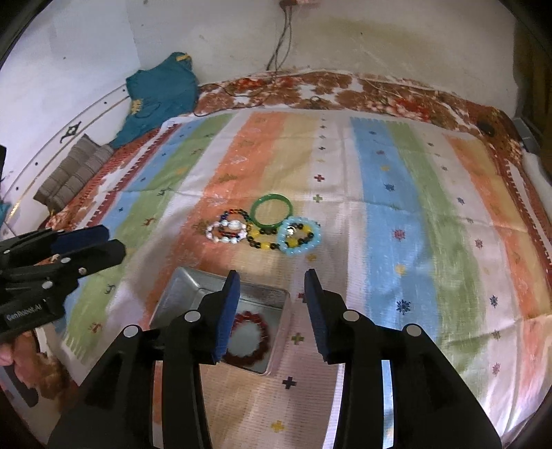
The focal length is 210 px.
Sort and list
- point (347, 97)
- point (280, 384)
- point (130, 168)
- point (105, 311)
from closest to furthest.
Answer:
point (280, 384) → point (105, 311) → point (130, 168) → point (347, 97)

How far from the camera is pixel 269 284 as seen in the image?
283 millimetres

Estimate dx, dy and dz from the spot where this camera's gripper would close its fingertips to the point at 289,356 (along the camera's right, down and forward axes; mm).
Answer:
(15, 115, 85)

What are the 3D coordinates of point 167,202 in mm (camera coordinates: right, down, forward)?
(-231, -49, 411)

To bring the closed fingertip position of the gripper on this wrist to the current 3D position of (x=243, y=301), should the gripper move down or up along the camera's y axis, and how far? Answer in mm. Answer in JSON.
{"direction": "down", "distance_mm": 61}

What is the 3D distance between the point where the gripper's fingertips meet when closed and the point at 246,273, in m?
0.178

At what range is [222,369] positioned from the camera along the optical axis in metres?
0.209

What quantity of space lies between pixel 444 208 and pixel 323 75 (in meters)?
0.738

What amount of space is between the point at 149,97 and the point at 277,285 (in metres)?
1.050

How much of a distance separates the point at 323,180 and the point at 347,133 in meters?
0.219

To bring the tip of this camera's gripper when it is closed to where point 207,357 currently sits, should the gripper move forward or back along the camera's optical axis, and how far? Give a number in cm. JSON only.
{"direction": "back", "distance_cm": 6.8}

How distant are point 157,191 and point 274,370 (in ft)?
1.450

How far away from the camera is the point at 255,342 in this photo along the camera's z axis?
229 millimetres

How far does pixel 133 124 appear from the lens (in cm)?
70.8

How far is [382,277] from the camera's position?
26.4 centimetres

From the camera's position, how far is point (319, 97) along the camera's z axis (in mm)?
672

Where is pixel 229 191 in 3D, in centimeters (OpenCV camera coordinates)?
(-9.2, -6.8, 41.2)

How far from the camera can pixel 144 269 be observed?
1.011 ft

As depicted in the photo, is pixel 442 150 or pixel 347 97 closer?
pixel 442 150

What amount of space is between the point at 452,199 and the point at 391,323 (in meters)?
0.312

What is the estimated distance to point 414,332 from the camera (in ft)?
0.208

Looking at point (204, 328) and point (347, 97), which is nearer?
point (204, 328)

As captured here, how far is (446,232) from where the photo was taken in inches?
11.31

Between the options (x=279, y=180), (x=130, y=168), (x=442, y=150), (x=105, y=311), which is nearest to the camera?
(x=105, y=311)

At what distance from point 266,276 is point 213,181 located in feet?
0.826

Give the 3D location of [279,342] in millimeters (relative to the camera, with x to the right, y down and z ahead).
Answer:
(4, 115, 188)

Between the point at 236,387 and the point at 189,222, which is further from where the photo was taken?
the point at 189,222
